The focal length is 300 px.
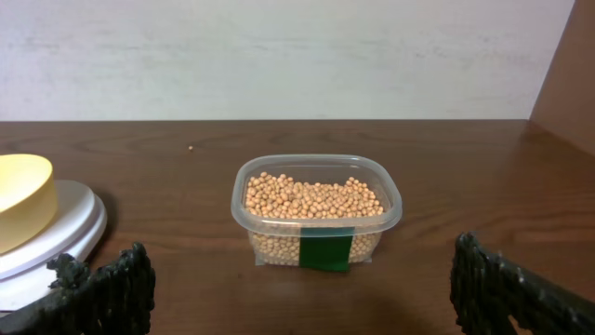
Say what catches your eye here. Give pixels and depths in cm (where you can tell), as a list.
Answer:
- clear plastic container (321, 232)
- pale yellow-green bowl (20, 211): 25.0 cm
- white scale (65, 223): 29.4 cm

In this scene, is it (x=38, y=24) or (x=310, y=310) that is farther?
(x=38, y=24)

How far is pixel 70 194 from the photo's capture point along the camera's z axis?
332 millimetres

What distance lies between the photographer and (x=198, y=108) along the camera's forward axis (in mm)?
602

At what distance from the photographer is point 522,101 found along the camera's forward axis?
0.636 metres

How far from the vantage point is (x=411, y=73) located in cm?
59.2

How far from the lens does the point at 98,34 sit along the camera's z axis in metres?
0.521

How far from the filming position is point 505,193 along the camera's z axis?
1.371ft

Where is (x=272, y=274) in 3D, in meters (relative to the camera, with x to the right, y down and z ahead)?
(-0.021, 0.107, 0.297)

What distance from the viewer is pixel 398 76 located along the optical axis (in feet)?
1.948

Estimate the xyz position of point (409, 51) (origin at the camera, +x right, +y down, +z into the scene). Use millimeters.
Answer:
(218, -217, 569)

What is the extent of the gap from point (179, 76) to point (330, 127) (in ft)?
0.997

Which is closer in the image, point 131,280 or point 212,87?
point 131,280

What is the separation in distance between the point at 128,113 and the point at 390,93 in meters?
0.526

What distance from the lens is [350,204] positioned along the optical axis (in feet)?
0.987

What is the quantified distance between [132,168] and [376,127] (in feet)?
1.452

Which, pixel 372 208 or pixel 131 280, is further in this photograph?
pixel 372 208

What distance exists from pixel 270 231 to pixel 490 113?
61.5cm
